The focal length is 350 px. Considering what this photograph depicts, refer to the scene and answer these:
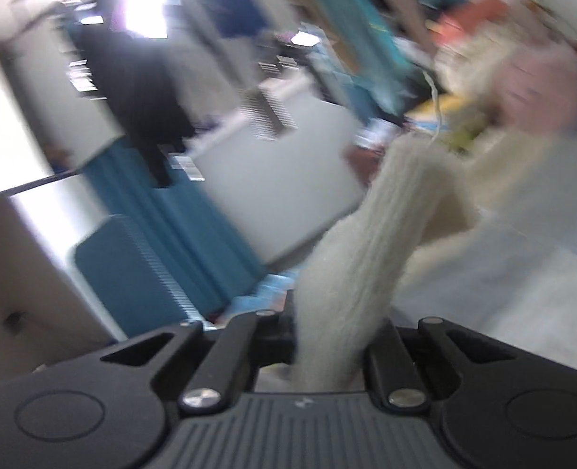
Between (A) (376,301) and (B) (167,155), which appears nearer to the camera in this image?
(A) (376,301)

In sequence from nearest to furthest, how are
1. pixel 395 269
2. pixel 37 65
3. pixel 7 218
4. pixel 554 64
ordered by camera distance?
pixel 395 269, pixel 554 64, pixel 7 218, pixel 37 65

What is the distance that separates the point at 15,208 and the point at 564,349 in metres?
1.709

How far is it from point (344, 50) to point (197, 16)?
2.321 ft

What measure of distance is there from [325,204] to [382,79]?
1.131 m

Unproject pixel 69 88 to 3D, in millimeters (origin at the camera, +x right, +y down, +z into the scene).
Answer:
(-1353, -858, 1700)

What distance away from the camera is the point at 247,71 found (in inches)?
55.20

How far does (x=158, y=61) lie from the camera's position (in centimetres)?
107.7

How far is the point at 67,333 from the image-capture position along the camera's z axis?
1.325 metres

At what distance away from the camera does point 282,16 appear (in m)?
0.956

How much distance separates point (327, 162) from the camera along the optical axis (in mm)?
2183

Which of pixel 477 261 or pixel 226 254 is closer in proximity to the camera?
pixel 477 261

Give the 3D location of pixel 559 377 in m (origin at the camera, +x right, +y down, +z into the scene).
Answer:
(0.055, 0.031, 0.052)

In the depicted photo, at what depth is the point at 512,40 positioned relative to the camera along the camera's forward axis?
110.8 centimetres

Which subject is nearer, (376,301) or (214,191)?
(376,301)

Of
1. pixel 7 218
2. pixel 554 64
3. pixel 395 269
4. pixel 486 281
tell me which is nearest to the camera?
pixel 395 269

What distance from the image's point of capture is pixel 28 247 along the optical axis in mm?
1218

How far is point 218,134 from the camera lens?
202.0 cm

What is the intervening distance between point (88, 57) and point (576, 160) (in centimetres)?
146.9

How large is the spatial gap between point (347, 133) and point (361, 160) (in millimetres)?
360

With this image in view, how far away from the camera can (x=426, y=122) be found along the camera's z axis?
4.282 ft

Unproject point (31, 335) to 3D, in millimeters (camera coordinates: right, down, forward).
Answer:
(-1228, 499, 1290)

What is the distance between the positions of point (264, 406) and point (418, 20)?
137.2 cm
